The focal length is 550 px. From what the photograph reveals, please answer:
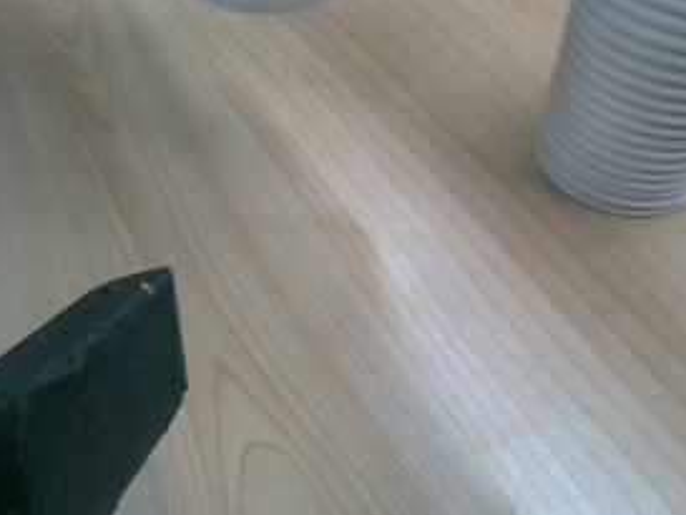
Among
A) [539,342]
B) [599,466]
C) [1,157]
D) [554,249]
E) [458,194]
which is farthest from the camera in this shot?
[1,157]

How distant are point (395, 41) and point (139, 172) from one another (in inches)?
5.74

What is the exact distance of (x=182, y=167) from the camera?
0.24 metres

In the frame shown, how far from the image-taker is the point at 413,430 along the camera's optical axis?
0.17m

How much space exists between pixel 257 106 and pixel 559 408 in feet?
0.62

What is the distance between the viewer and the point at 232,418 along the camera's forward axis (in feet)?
0.58

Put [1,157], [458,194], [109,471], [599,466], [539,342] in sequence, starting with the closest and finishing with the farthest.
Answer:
[109,471]
[599,466]
[539,342]
[458,194]
[1,157]

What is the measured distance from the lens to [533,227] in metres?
0.21

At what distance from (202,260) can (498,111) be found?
0.484 ft

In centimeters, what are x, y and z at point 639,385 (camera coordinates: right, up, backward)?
(9.6, -4.2, -16.8)

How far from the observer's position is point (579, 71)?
18.2 centimetres

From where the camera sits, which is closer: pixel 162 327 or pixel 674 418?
pixel 162 327

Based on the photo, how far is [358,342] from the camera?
18.7 centimetres

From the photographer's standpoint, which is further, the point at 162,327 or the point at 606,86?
the point at 606,86

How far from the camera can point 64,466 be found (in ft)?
0.21

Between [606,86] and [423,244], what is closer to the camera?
[606,86]

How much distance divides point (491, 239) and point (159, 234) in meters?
0.13

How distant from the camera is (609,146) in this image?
0.19 metres

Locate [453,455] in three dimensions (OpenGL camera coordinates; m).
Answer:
(0.034, -0.060, -0.162)

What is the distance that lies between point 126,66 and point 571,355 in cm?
25.7

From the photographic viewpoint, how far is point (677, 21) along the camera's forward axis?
14.4 centimetres

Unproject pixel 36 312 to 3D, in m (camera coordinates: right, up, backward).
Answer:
(-0.109, -0.020, -0.208)

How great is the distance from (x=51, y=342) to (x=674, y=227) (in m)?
0.21
